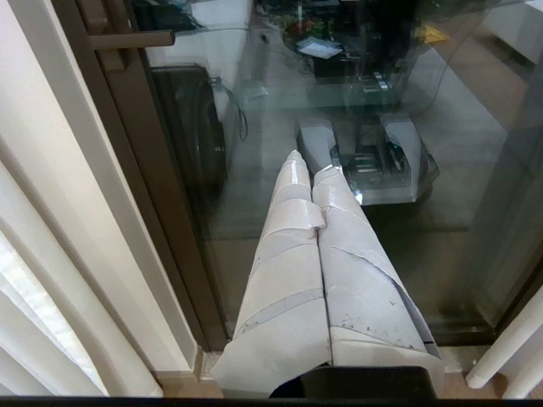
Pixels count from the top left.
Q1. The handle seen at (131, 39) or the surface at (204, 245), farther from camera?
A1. the surface at (204, 245)

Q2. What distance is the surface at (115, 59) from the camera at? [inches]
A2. 20in

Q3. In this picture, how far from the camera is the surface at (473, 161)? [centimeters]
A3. 68cm

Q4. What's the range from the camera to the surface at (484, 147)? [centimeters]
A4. 66cm

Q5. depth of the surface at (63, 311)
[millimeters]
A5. 613mm

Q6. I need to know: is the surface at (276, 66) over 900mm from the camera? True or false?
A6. false

